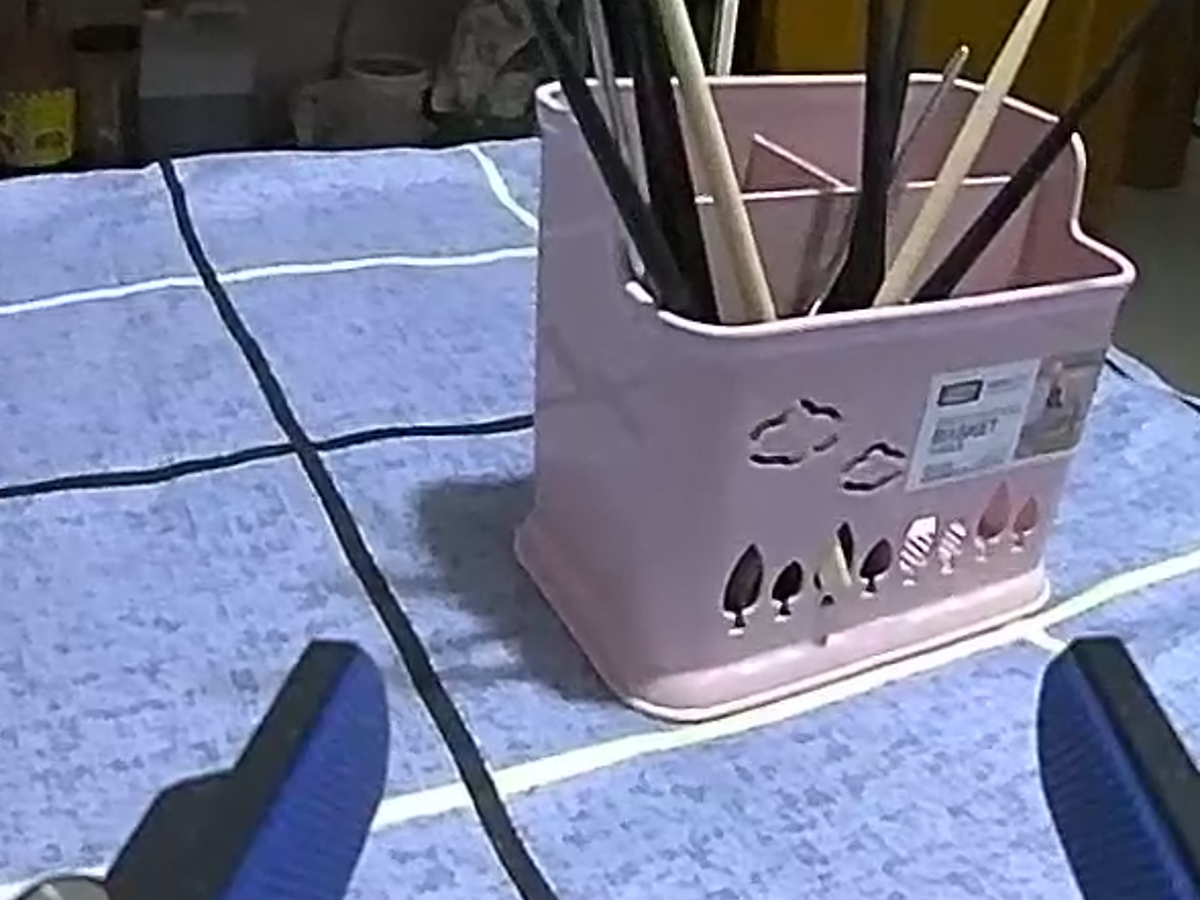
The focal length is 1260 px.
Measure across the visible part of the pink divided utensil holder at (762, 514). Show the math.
Physical size ≈ 17.8 cm
Edge pixels: (810, 687), (839, 77)
Apparent size = √((839 - 810)² + (687 - 77)²) = 611 px
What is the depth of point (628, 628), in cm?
31.2
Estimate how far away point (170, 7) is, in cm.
147.0
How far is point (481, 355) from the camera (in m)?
0.474
